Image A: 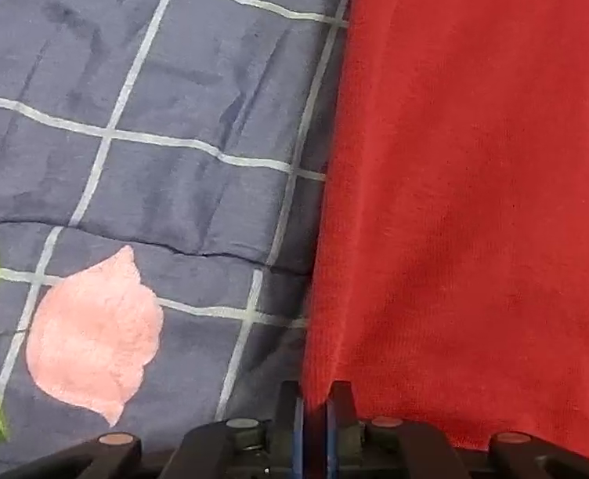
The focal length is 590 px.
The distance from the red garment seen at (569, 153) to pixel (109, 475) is 219 mm.
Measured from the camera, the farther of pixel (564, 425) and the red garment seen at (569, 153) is the red garment seen at (569, 153).
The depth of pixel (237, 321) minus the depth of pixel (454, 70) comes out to -40 mm.
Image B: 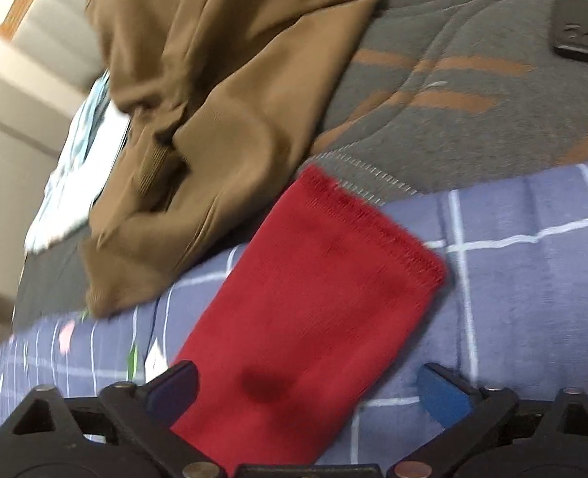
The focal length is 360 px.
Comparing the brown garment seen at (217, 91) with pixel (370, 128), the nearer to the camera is pixel (370, 128).
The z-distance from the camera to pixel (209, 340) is 179 mm.
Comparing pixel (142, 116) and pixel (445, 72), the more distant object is pixel (142, 116).
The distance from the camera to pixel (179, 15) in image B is 328 mm.
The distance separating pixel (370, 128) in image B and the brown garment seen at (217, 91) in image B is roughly 138 mm.
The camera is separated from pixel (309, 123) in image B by 262 mm.
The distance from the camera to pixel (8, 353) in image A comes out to 161 mm.
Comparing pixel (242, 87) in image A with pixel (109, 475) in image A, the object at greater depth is pixel (242, 87) in image A.
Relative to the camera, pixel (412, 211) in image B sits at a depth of 153 mm.
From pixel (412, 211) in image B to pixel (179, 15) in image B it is 342 mm.
